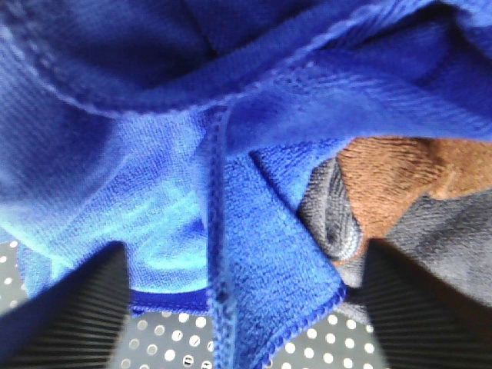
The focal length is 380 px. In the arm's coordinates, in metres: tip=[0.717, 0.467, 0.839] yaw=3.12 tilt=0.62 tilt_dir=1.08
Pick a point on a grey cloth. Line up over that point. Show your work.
Grey cloth: pixel (330, 207)
Where the gripper would land: (244, 267)
Error right in the picture: about 0.023 m
Error up in the picture: about -0.014 m (measured parallel to the ground, though from here the point appears above the landing spot)
Picture right, in the arm's axes = (cos(yaw), sin(yaw)) = (cos(3.12), sin(3.12)) = (-1.000, 0.022)
Picture up, in the arm's axes = (-sin(yaw), cos(yaw)) = (-0.022, -1.000)
Move = error right * picture right + error up * picture up = 0.023 * (-1.000, 0.022) + (-0.014) * (-0.022, -1.000) = (-0.023, 0.015) m
New position = tip + move = (0.717, 0.467) + (-0.023, 0.015) = (0.694, 0.482) m
Distance to move = sqrt((-0.023)^2 + 0.015^2) = 0.027 m
Lined up to begin with (within 0.02 m)? 0.027 >= 0.02, so no
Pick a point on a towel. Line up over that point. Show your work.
Towel: pixel (154, 193)
Where the gripper would land: (244, 267)
Error right in the picture: about -0.048 m
Error up in the picture: about -0.017 m (measured parallel to the ground, though from here the point appears above the landing spot)
Picture right, in the arm's axes = (cos(yaw), sin(yaw)) = (cos(3.12), sin(3.12)) = (-1.000, 0.022)
Picture up, in the arm's axes = (-sin(yaw), cos(yaw)) = (-0.022, -1.000)
Move = error right * picture right + error up * picture up = -0.048 * (-1.000, 0.022) + (-0.017) * (-0.022, -1.000) = (0.048, 0.016) m
New position = tip + move = (0.717, 0.467) + (0.048, 0.016) = (0.765, 0.483) m
Distance to move = sqrt(0.048^2 + 0.016^2) = 0.051 m
Lined up to begin with (within 0.02 m)? 0.051 >= 0.02, so no
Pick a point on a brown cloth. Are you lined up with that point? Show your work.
Brown cloth: pixel (415, 173)
Where the gripper would land: (244, 267)
Error right in the picture: about 0.046 m
Error up in the picture: about 0.013 m
Picture right, in the arm's axes = (cos(yaw), sin(yaw)) = (cos(3.12), sin(3.12)) = (-1.000, 0.022)
Picture up, in the arm's axes = (-sin(yaw), cos(yaw)) = (-0.022, -1.000)
Move = error right * picture right + error up * picture up = 0.046 * (-1.000, 0.022) + 0.013 * (-0.022, -1.000) = (-0.046, -0.012) m
New position = tip + move = (0.717, 0.467) + (-0.046, -0.012) = (0.671, 0.455) m
Distance to move = sqrt((-0.046)^2 + (-0.012)^2) = 0.048 m
Lined up (within 0.02 m)? 0.048 >= 0.02, so no
